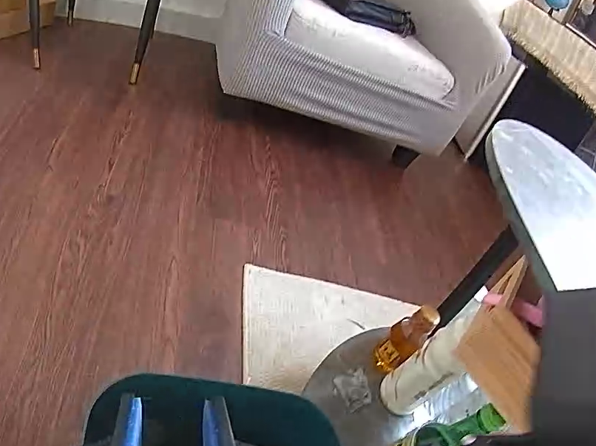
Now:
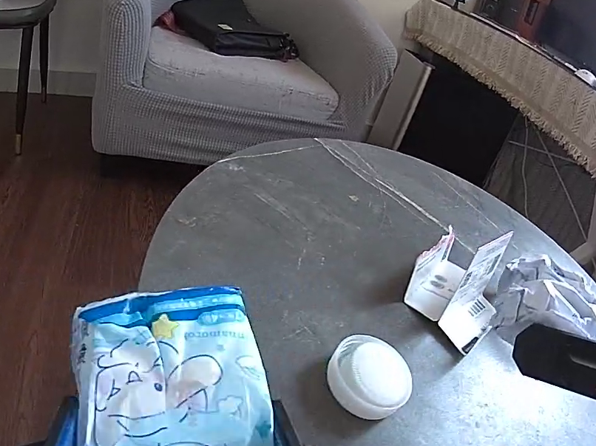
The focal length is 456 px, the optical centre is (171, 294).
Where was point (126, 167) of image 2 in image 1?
[242, 111]
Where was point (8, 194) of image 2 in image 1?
[129, 121]
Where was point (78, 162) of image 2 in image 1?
[196, 100]
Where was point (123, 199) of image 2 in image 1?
[244, 142]
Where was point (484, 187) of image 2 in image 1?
hidden
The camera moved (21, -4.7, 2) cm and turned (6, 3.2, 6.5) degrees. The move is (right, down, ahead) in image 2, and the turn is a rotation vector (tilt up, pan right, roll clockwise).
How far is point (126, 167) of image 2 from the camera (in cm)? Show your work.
Match in image 1: (242, 111)
Lens distortion: too large to triangulate
Depth ≈ 125.9 cm
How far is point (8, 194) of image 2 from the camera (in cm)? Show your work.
Match in image 1: (129, 121)
Lens distortion: too large to triangulate
Depth ≈ 109.9 cm
